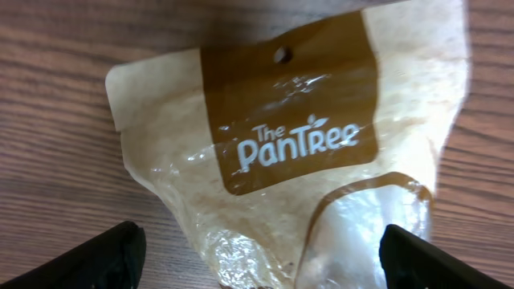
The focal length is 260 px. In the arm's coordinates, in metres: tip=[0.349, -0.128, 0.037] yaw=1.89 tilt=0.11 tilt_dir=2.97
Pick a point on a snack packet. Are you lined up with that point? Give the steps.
Snack packet: at (284, 131)
Spot straight below the gripper: (252, 190)
Gap right in the picture ≈ 0.014 m
Gap up in the picture ≈ 0.030 m
Picture right, in the arm's axes = (cos(yaw), sin(yaw)) = (cos(1.89), sin(1.89)) = (-0.314, 0.949)
Picture up, in the arm's axes = (-sin(yaw), cos(yaw)) = (-0.949, -0.314)
Move = gap right * picture right + gap up * picture up = 0.014 * (-0.314, 0.949) + 0.030 * (-0.949, -0.314) = (-0.033, 0.004) m
New position = tip + move = (0.349, -0.128) + (-0.033, 0.004) = (0.316, -0.124) m
Distance to move = sqrt((-0.033)^2 + 0.004^2) = 0.033 m
Lined up (within 0.02 m)? 0.033 >= 0.02, so no
